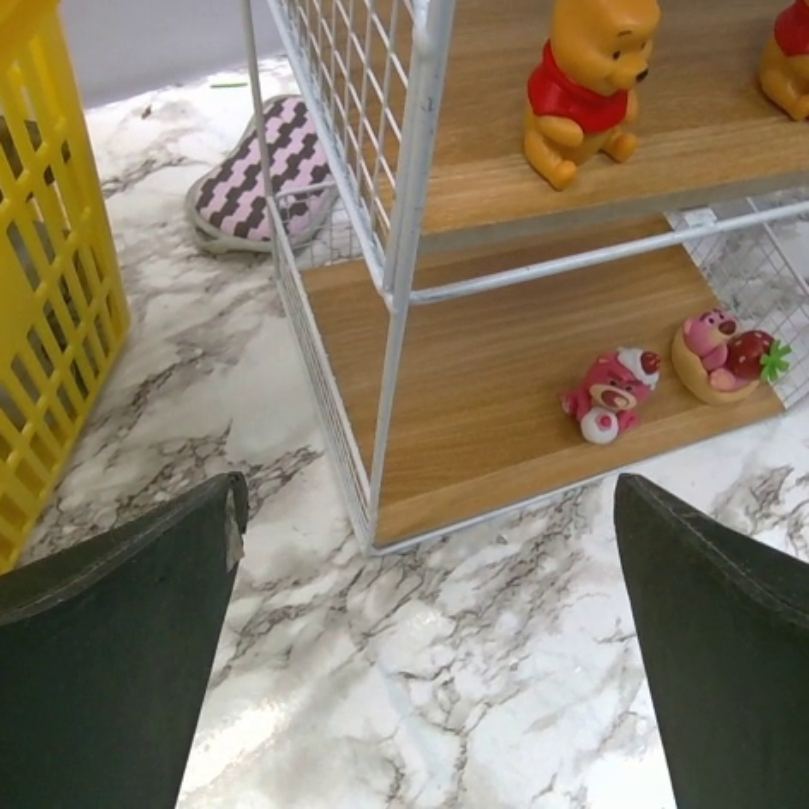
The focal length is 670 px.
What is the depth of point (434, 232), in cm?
16.9
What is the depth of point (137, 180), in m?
0.472
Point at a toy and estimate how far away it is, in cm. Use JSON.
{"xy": [583, 81], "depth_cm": 16.1}
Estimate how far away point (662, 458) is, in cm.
43.6
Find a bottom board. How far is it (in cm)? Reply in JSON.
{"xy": [480, 441], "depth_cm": 40.8}
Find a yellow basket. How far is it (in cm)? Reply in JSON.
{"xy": [16, 311], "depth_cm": 27.3}
